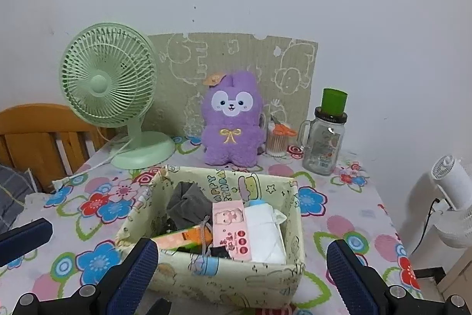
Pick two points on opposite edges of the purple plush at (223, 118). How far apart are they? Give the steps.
True size ≈ 12.1 cm
Edge pixels: (205, 119), (259, 118)
Size in pixels = √((259 - 205)² + (119 - 118)²) = 54 px
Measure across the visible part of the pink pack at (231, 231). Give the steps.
True size ≈ 4.0 cm
Edge pixels: (212, 234), (247, 229)
Size in pixels = √((247 - 212)² + (234 - 229)²) = 35 px
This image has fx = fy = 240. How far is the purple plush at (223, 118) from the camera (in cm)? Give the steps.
Depth = focal length × true size / size in pixels = 240 × 12.1 / 54 = 53.8 cm
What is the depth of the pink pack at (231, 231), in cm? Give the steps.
Depth = focal length × true size / size in pixels = 240 × 4.0 / 35 = 27.4 cm
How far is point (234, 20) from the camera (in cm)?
47.4
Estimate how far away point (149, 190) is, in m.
0.292
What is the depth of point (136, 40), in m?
0.333
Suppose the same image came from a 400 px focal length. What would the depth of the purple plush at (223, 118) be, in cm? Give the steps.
Depth = focal length × true size / size in pixels = 400 × 12.1 / 54 = 89.6 cm
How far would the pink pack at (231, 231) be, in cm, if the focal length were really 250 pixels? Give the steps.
Depth = focal length × true size / size in pixels = 250 × 4.0 / 35 = 28.6 cm
